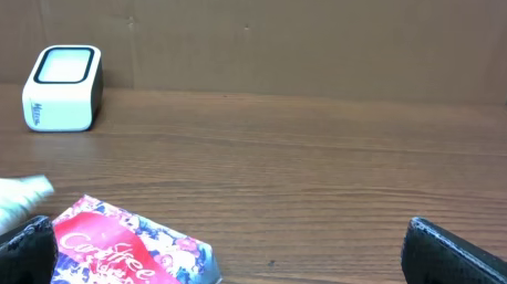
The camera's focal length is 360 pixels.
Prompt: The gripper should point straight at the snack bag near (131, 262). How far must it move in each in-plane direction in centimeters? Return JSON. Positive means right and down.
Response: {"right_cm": -6.2, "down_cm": 11.6}

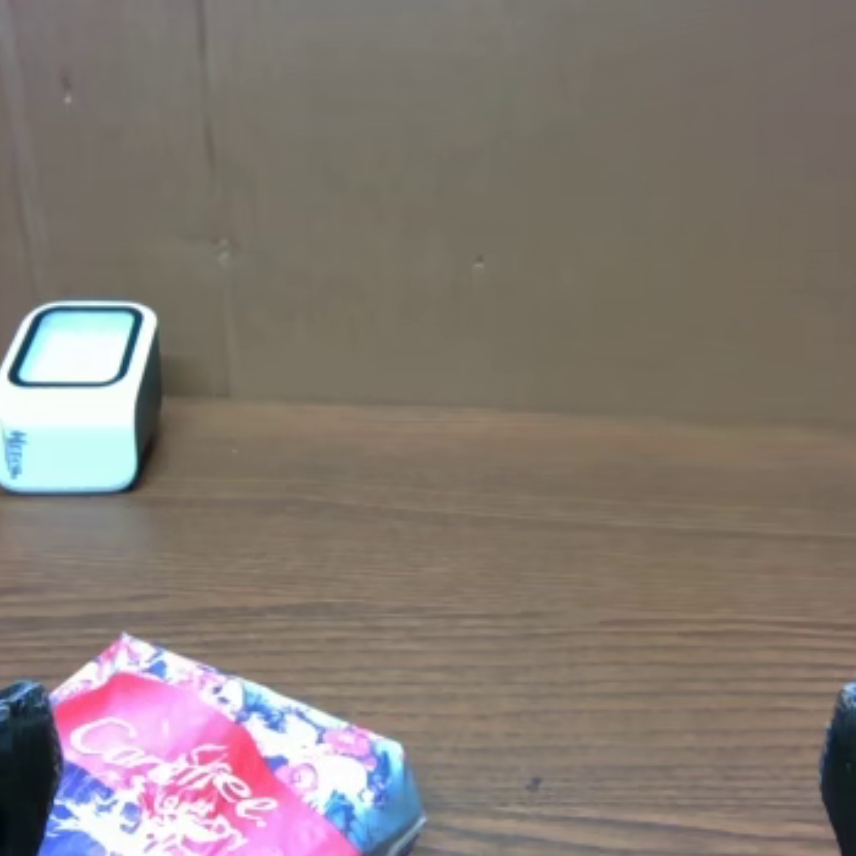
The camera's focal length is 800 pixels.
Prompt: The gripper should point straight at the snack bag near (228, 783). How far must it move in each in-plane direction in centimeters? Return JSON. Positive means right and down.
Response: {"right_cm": -6.1, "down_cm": 11.6}

